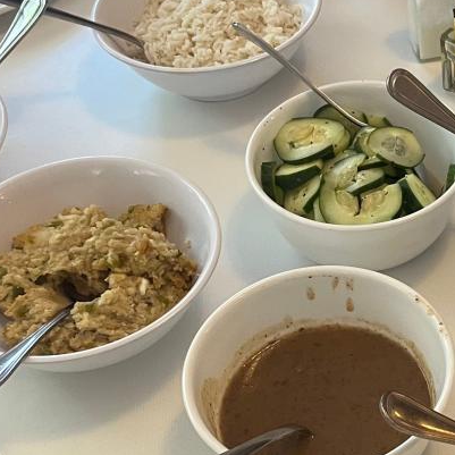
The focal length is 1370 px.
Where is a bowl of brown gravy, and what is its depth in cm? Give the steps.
Position in the image: (317, 364)
Edges: (183, 382), (451, 346)
Size in pixels = √((451 − 183)² + (382 − 346)²) = 270 px
True size ≈ 17.0 cm
Depth = focal length × true size ÷ size in pixels = 1370 × 17.0 ÷ 270 = 86.3 cm
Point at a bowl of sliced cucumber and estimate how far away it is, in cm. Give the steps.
Position in the image: (356, 176)
Edges: (247, 151), (454, 199)
Size in pixels = √((454 − 247)² + (199 − 151)²) = 212 px
True size ≈ 14.9 cm
Depth = focal length × true size ÷ size in pixels = 1370 × 14.9 ÷ 212 = 96.3 cm
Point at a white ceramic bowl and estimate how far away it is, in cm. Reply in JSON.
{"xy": [39, 209], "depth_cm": 96.9}
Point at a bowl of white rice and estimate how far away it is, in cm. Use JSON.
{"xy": [207, 16], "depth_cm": 111.6}
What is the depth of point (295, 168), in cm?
97.0
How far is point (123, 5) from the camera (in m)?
1.14
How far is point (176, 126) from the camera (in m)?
1.09
